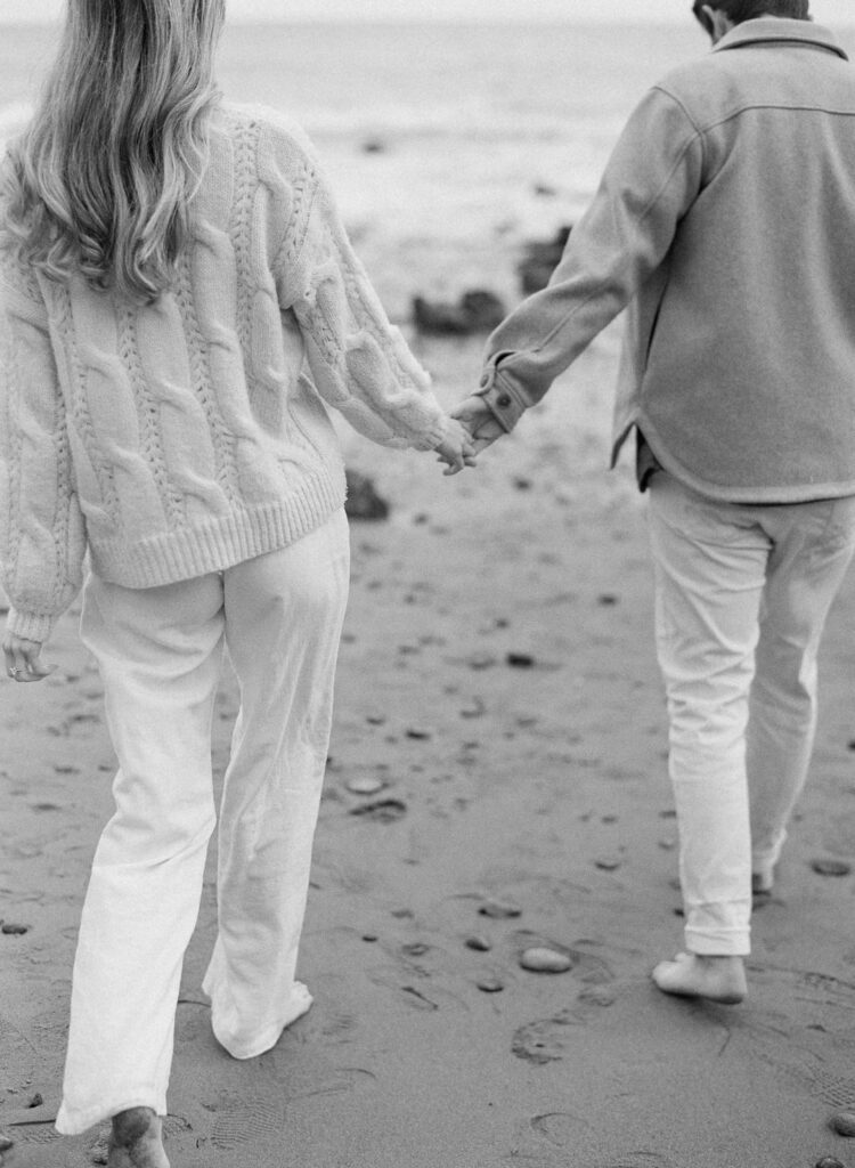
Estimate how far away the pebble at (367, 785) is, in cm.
402.7
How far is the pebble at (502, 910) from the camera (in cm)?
340.6
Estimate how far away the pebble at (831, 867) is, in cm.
365.2
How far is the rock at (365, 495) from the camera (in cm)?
648.0
